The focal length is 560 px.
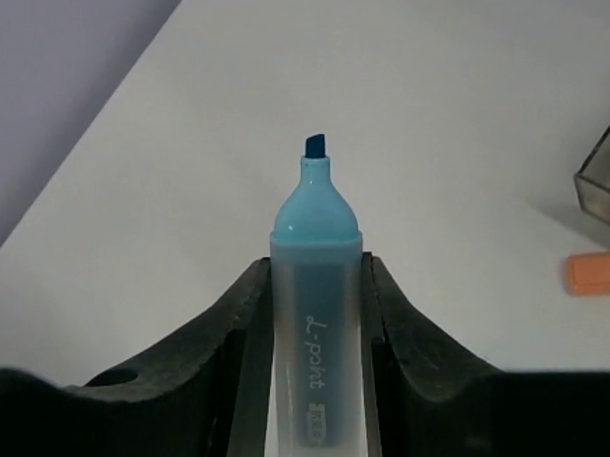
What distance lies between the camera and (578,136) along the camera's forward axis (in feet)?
1.10

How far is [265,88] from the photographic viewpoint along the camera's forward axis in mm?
470

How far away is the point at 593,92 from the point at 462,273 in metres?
0.14

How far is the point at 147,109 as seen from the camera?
0.53 metres

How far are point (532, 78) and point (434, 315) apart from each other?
17.1 centimetres

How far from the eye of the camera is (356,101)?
0.42 m

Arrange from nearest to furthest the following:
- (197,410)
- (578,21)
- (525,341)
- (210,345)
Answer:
(197,410), (210,345), (525,341), (578,21)

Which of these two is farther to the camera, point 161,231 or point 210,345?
point 161,231

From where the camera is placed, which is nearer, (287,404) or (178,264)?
(287,404)

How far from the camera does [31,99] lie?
53.6 cm

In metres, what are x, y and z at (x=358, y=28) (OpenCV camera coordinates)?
(0.044, -0.162, 0.438)

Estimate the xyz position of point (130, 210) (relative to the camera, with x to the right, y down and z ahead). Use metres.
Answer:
(-0.157, -0.017, 0.508)

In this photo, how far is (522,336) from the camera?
12.71 inches

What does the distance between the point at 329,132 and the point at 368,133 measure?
0.110ft

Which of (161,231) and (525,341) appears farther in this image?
(161,231)

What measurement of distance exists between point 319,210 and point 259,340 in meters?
0.04

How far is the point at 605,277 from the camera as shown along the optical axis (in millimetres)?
295

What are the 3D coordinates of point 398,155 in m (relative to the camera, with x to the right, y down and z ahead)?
(0.067, -0.052, 0.393)

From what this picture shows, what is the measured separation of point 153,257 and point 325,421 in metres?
0.36

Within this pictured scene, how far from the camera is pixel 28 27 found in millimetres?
496

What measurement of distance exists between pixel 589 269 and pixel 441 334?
0.25 metres

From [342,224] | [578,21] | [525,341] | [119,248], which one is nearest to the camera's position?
[342,224]

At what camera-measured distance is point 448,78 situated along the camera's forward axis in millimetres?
389
